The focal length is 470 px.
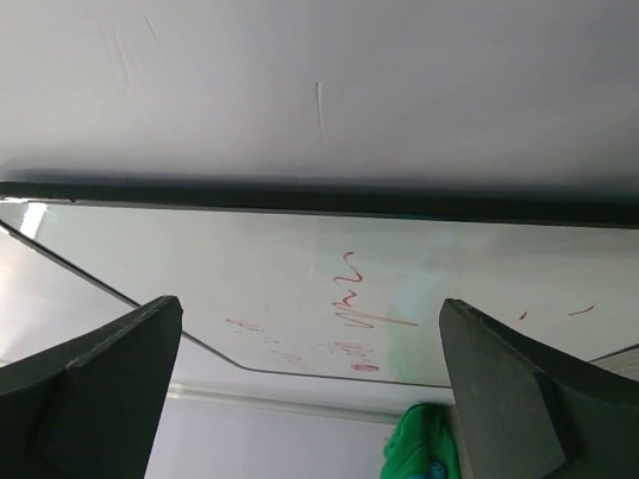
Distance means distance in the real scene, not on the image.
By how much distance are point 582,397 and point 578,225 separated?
0.08 m

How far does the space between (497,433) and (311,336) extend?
240 millimetres

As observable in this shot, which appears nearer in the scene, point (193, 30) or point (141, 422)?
point (193, 30)

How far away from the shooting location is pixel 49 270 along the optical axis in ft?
0.89

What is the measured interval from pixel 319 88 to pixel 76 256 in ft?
0.52

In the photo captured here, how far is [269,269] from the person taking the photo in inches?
8.13

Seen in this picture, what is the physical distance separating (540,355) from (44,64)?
126mm

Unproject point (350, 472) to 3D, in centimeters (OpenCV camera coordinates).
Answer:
(6.0, 45.1, 89.0)

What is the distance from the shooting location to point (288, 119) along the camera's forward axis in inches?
4.56

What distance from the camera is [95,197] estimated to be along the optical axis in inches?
6.01

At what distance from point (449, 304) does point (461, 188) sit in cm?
3.5

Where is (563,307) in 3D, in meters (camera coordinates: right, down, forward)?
(0.114, 0.032, 0.217)

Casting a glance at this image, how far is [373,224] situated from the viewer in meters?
0.15

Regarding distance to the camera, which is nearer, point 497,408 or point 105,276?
point 497,408

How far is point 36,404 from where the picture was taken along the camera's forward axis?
0.238 feet

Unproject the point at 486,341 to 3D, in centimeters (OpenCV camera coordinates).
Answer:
(3.9, 2.4, 10.9)

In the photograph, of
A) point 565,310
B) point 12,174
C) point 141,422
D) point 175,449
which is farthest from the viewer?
point 175,449

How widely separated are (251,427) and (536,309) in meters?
0.82

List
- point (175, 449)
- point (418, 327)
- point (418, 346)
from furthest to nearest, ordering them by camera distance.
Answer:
1. point (175, 449)
2. point (418, 346)
3. point (418, 327)

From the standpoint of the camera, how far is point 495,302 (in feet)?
0.72

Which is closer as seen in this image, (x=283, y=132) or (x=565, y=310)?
(x=283, y=132)

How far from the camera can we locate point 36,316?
424mm

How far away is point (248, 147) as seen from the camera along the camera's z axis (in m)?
0.13
